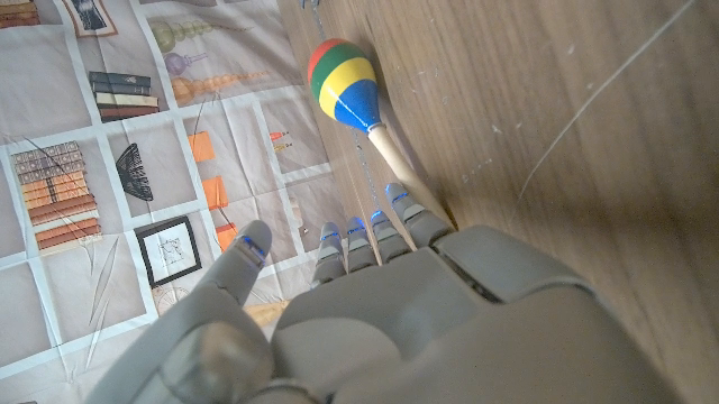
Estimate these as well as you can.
Taking pixel 557,226 as the reference, how far behind it is pixel 70,283 in depth?
A: 14 inches B: 6 inches C: 9 inches D: 22 inches
-> A
Pixel 88,321 and pixel 575,199: which one is nearer to the camera?
A: pixel 88,321 B: pixel 575,199
-> B
What is the distance between the camera and pixel 529,38?
A: 7 inches B: 21 inches C: 12 inches D: 4 inches
-> D
Estimate how far pixel 88,321 lies from pixel 529,38 in the physical scene.
A: 11 inches B: 28 inches C: 18 inches
-> B
From this vantage point, how far off is pixel 179,91?
A: 21 inches B: 32 inches
-> A
What is the depth value of pixel 207,262?
A: 20 inches B: 62 inches C: 35 inches D: 107 inches
-> A
Taking depth into account, what's the distance between pixel 179,91 and pixel 70,283?
A: 29 inches B: 55 inches C: 8 inches D: 15 inches
-> D
What's the 3D distance pixel 575,199 to pixel 207,262?
A: 34 inches B: 75 inches C: 50 inches D: 23 inches
-> D
